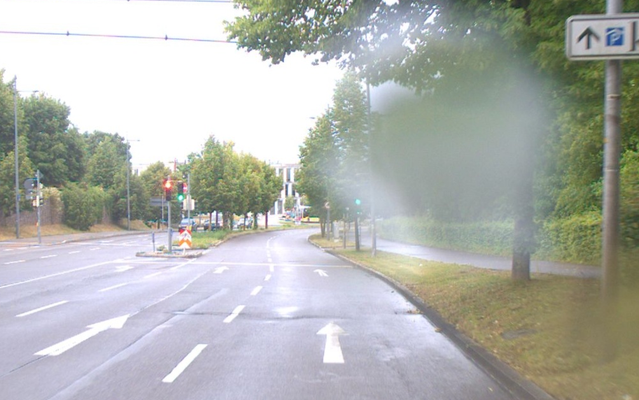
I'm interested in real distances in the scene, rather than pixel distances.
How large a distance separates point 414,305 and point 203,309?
4426mm

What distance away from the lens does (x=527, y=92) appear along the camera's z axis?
15899 mm

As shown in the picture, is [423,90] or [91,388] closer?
[91,388]

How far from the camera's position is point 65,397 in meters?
9.05

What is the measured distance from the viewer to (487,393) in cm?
970

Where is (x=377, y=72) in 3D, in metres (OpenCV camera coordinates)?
(1.01, -2.11, 17.81)

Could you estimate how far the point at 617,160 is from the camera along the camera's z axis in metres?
32.2

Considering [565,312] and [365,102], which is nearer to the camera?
[565,312]

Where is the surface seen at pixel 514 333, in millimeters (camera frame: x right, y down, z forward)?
(2375, 1546, 12448)

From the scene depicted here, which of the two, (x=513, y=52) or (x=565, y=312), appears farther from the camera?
(x=513, y=52)

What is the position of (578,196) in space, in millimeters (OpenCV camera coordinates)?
(8179, -100, 32307)

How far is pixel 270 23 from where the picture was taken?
1603 cm

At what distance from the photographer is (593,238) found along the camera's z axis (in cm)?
2860

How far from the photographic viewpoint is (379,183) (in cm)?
5226

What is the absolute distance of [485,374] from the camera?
10.9 m

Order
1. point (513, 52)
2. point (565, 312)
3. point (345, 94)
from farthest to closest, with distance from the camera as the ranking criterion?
point (345, 94) → point (513, 52) → point (565, 312)

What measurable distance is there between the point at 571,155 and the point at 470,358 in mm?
23134

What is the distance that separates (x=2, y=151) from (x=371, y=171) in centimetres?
3590

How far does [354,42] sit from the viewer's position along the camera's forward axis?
50.9 feet

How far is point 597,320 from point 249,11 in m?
8.08

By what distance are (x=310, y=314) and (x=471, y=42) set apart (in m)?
5.80

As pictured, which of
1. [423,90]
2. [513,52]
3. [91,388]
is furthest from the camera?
[423,90]

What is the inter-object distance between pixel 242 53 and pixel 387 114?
1190 inches
